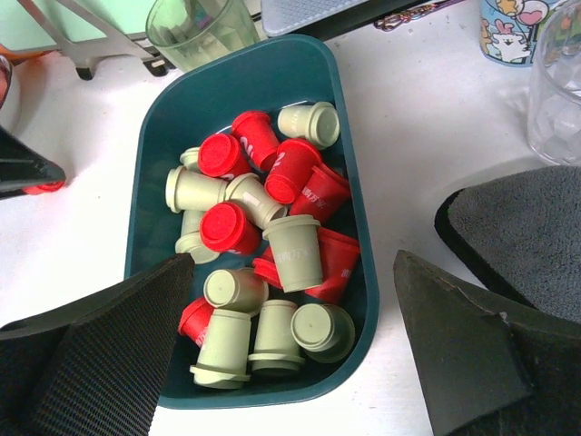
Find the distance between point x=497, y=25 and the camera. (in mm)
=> 233 mm
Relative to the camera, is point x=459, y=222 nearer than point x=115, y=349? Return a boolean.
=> False
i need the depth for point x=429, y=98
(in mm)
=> 274 mm
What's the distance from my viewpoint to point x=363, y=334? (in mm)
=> 170 mm
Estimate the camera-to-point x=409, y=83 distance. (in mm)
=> 285 mm
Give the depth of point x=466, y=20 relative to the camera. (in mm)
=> 285 mm
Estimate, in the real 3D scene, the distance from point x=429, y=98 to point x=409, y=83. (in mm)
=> 23 mm
